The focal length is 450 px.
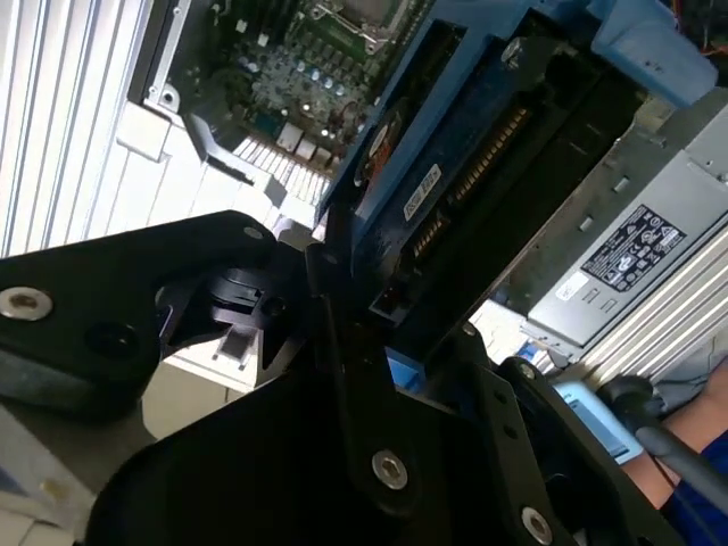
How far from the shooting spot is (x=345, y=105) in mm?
440

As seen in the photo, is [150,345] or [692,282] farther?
[692,282]

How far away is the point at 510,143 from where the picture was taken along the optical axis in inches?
3.83

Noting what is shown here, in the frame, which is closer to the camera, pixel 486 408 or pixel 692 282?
pixel 486 408

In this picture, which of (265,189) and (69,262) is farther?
(265,189)

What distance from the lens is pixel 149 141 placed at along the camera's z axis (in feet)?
1.012

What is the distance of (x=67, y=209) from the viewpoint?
1.729 feet

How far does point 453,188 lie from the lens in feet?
0.343

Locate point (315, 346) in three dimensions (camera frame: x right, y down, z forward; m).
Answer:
(-0.009, 0.015, 0.092)

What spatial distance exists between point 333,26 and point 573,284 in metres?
0.311

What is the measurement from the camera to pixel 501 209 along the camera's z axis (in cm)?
10.1

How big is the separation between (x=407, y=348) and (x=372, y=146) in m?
0.090

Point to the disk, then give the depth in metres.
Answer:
(455, 171), 0.105 metres

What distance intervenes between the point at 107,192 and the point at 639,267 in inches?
21.48

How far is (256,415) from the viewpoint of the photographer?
0.074m

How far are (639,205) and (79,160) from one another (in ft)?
1.806

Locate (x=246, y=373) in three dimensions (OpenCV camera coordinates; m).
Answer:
(-0.168, 0.149, 0.654)

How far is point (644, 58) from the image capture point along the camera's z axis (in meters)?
0.082
